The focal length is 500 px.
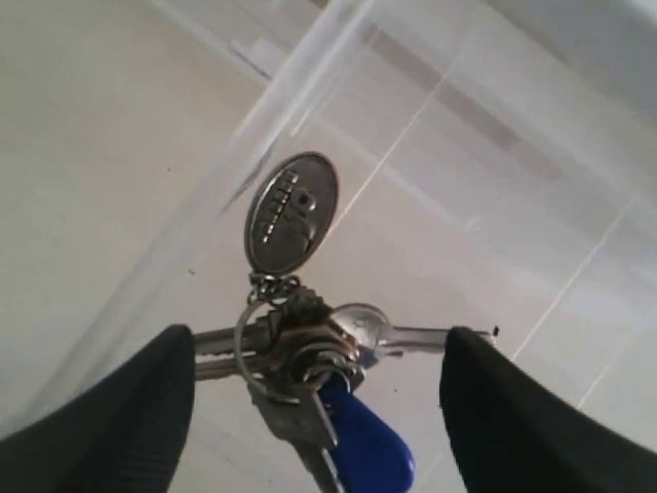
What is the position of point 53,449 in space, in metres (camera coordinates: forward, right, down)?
(0.067, -0.036, 0.030)

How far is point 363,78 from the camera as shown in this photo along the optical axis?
0.304m

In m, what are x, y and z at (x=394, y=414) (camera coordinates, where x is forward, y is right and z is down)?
(0.303, 0.040, 0.113)

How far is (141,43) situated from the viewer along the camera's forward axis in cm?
28.6

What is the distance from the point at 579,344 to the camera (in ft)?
1.064

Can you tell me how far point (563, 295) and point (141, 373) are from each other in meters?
0.297

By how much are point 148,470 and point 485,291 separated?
0.852ft

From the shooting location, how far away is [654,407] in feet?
1.087

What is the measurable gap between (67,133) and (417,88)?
202mm

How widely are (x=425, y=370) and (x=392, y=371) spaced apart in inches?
0.81

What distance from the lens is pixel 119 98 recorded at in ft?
0.927

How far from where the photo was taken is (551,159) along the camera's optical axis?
1.069 ft

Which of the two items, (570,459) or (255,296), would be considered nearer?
(570,459)

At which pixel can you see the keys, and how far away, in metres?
[298,345], 0.140 metres

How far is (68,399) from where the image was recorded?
0.895ft

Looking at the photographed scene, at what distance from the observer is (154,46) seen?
287 mm

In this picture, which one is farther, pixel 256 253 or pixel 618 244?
pixel 618 244

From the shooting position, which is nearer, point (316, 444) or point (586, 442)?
point (586, 442)
